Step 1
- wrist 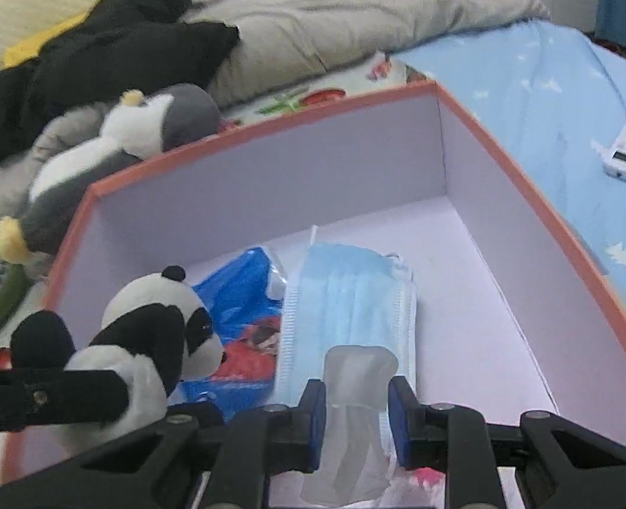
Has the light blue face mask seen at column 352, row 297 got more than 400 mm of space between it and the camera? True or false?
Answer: False
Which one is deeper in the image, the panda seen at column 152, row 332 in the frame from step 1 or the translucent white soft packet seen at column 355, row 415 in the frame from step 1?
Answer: The panda
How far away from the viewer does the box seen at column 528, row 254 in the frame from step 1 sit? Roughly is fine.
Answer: 235 mm
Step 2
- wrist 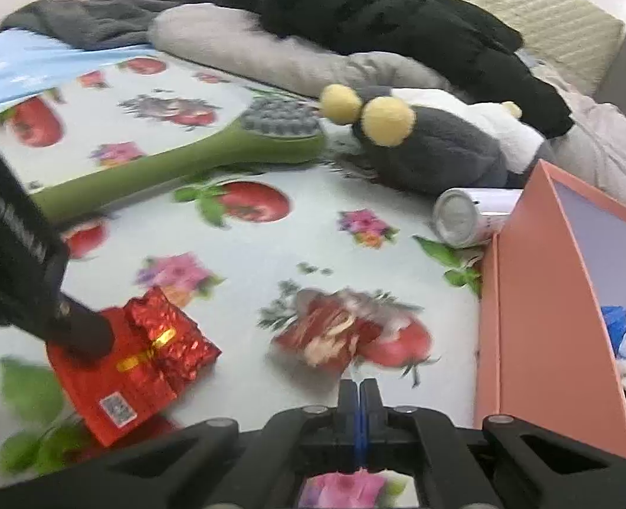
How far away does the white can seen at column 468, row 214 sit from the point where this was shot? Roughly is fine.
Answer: 402 mm
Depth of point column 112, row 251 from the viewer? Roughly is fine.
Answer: 294 mm
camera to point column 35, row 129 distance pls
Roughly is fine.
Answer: 368 mm
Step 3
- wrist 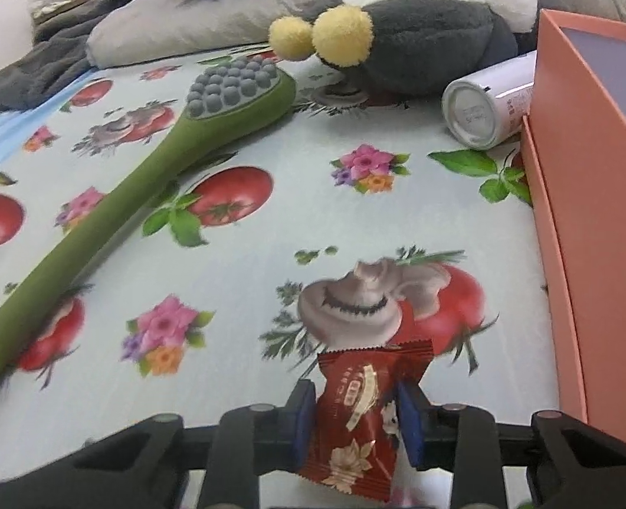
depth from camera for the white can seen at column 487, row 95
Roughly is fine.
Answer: 287 mm
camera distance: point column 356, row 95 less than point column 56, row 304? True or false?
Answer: False
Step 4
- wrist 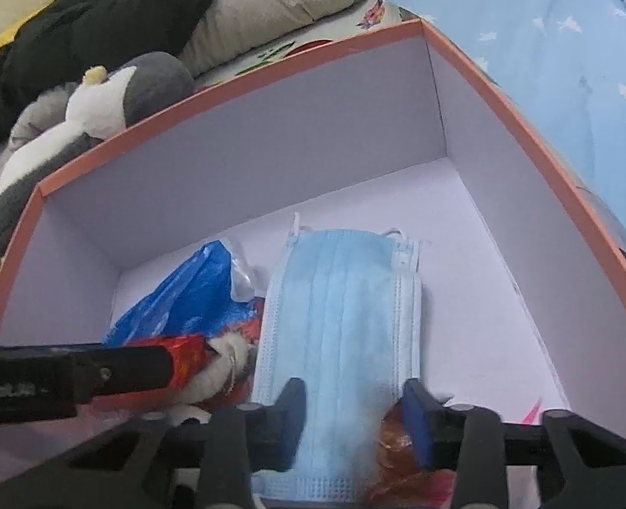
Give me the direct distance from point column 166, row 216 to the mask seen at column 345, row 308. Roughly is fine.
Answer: 177 mm
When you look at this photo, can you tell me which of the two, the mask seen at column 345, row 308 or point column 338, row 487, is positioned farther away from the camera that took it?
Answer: The mask seen at column 345, row 308
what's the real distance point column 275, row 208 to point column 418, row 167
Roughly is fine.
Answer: 116 mm
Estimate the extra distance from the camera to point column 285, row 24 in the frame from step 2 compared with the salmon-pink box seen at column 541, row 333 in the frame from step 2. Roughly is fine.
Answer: 485 mm
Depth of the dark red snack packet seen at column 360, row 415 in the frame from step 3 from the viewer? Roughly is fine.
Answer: 140 mm
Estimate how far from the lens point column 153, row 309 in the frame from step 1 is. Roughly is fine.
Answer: 183 mm
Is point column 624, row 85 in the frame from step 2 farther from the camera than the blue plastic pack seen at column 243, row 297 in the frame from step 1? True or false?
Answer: True
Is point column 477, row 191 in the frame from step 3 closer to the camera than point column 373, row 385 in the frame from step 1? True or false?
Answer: False
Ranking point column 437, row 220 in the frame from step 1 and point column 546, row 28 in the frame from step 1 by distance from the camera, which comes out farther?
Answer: Point column 546, row 28 in the frame from step 1
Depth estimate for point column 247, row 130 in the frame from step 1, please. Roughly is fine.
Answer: 339 mm
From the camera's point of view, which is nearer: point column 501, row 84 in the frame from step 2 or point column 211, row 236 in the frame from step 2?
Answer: Point column 211, row 236 in the frame from step 2
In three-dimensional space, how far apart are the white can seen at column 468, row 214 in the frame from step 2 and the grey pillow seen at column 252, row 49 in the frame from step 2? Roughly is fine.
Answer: 465 mm
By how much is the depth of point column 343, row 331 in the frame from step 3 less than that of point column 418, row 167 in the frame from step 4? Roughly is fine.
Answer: 92 mm
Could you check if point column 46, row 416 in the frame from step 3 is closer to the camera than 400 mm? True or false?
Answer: True
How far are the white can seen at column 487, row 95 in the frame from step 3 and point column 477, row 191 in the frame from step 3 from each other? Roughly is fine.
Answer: 73 mm
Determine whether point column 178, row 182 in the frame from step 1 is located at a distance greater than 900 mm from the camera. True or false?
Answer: False
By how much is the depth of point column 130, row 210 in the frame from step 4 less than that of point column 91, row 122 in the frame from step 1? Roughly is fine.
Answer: 272 mm
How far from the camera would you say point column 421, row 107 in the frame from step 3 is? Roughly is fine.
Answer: 379 mm
